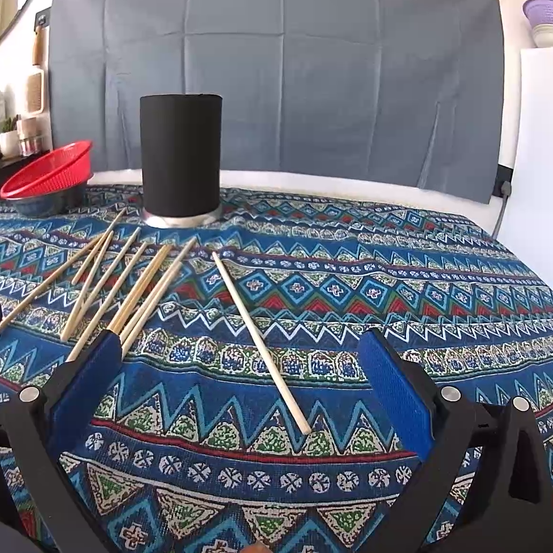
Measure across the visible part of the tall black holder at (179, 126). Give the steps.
Actual size ~ 9.9 cm
Edges: (142, 161), (220, 161)
Size in pixels = 220 - 142 = 78 px
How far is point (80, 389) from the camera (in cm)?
7.2
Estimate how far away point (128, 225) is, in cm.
36.6
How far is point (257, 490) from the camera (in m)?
0.103
